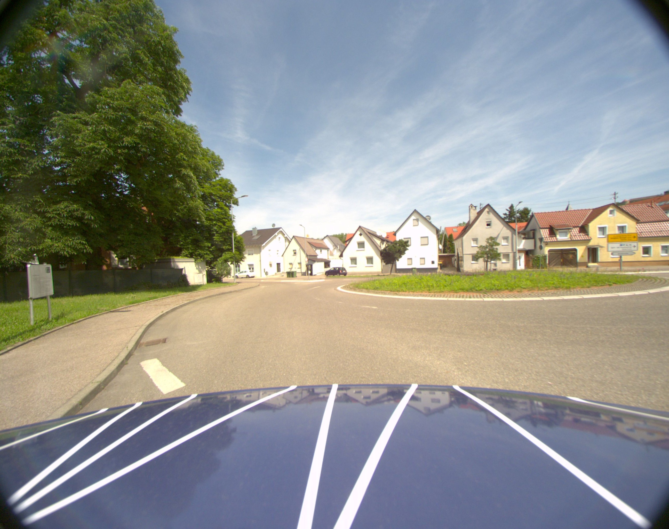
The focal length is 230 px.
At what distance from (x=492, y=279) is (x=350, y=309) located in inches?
313

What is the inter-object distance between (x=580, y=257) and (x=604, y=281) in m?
28.2

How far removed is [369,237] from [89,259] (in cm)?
3019

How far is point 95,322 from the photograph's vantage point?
25.2 feet

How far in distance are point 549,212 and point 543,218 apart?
1406 millimetres

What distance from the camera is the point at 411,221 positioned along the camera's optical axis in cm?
3409

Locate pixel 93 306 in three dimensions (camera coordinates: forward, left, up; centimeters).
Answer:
(949, 981, -159)

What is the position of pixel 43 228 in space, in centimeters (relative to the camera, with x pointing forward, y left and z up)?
(1088, 1353, 180)

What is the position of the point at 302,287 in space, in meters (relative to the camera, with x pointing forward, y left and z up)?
(18.87, 2.65, -1.61)

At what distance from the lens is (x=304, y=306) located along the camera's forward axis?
9.46 meters

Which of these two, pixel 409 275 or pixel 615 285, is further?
pixel 409 275

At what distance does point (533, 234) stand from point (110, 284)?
45123 millimetres

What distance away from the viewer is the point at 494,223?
30.5 metres

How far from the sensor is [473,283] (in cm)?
1032

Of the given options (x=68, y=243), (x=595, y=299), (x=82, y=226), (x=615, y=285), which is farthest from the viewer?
(x=82, y=226)

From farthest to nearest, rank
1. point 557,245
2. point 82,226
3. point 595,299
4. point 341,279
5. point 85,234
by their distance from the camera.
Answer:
point 557,245
point 341,279
point 85,234
point 82,226
point 595,299

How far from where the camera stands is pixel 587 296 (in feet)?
22.8

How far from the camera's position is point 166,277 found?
1714cm

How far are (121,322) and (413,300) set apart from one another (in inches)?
388

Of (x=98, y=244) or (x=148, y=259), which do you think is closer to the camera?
(x=98, y=244)

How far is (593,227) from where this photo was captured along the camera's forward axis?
28564 millimetres

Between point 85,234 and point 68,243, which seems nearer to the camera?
point 68,243

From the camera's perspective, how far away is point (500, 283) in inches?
395
